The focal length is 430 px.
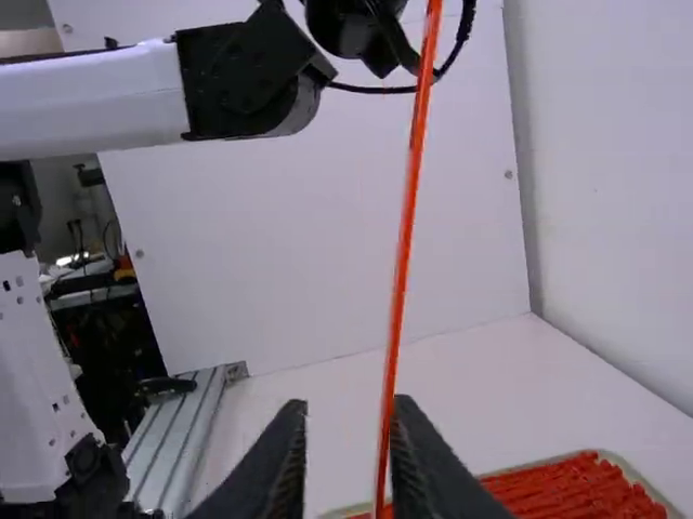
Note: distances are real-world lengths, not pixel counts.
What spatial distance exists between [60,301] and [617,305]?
5.807 ft

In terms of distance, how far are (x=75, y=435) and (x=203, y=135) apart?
0.935 feet

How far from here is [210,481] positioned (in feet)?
1.941

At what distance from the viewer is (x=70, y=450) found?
0.343 meters

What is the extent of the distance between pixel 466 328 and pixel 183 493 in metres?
0.609

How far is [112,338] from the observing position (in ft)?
5.720

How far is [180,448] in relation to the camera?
2.060 ft

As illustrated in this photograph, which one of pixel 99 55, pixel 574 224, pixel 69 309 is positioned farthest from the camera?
pixel 69 309

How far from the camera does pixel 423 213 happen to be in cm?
83.9

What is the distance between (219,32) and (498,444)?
560mm

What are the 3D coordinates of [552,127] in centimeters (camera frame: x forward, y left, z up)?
(74.7, -36.3, 24.4)

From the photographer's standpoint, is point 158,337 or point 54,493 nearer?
point 54,493

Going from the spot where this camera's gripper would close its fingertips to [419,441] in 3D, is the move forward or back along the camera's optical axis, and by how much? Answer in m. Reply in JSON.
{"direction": "back", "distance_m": 0.025}

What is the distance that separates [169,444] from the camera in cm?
63.8

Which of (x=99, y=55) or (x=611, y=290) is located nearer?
(x=99, y=55)

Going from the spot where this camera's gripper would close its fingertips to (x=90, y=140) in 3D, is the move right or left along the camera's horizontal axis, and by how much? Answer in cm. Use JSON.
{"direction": "left", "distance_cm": 15.2}

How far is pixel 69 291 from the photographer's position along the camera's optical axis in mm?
1625

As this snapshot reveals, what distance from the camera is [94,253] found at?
180.9 cm

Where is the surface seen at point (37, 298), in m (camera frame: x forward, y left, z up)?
(0.337, 0.249, -0.028)

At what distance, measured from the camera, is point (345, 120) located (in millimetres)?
784

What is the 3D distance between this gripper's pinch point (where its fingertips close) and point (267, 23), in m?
0.196

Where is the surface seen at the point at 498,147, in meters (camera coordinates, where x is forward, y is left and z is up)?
(0.829, -0.295, 0.229)

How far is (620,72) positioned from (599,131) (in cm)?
8.7

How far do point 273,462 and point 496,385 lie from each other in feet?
2.271

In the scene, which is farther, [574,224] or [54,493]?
[574,224]

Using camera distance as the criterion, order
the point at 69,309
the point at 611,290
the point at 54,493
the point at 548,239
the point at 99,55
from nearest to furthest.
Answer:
1. the point at 99,55
2. the point at 54,493
3. the point at 611,290
4. the point at 548,239
5. the point at 69,309

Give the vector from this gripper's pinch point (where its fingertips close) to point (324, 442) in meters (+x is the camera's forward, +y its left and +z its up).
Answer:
(0.534, 0.036, -0.230)
